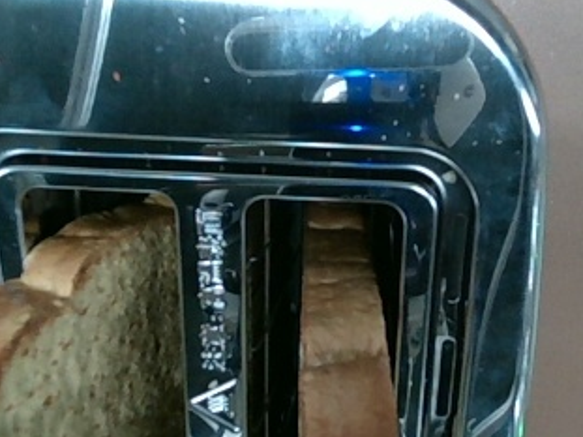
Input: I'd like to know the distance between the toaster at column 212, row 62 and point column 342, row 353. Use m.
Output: Close to 0.066 m.
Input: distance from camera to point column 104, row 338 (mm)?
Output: Point column 104, row 338 sits about 174 mm away.
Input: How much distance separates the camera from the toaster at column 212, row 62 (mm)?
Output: Estimated at 154 mm.
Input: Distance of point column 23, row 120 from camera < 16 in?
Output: Yep
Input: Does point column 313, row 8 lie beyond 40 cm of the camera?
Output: Nope
